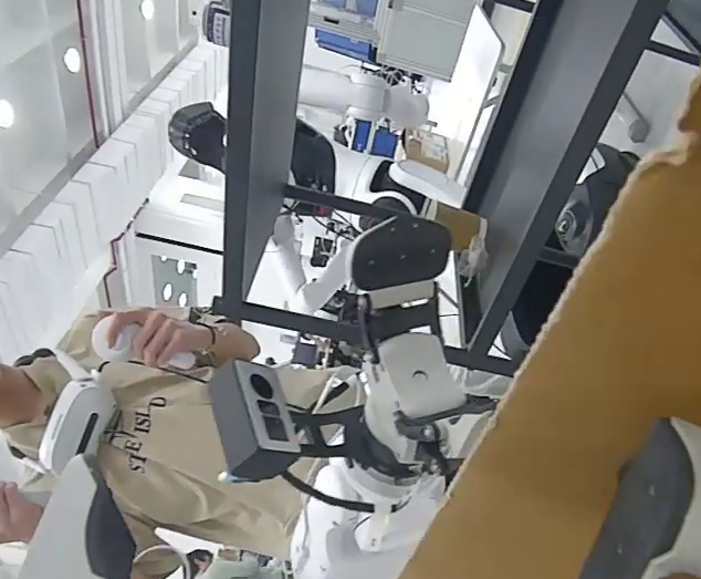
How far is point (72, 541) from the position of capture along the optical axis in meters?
0.09

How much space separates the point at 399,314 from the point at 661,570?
25.9 cm

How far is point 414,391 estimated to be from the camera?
0.998 ft

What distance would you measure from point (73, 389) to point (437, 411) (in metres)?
0.75

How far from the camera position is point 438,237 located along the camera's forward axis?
1.006ft

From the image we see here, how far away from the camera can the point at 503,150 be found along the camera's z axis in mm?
942

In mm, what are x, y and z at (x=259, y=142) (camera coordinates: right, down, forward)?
(-110, -158, 660)

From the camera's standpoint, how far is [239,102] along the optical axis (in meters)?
0.60

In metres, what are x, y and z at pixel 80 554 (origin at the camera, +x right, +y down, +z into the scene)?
(-0.048, 0.047, 0.090)

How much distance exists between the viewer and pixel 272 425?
0.31 meters

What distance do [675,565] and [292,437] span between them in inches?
10.28

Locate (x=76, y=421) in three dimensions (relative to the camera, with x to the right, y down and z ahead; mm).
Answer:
(-434, 211, 837)

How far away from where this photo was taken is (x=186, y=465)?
2.777 feet

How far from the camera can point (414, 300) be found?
32.6 centimetres

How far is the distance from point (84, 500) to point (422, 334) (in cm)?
24.3

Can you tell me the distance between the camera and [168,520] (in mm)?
836
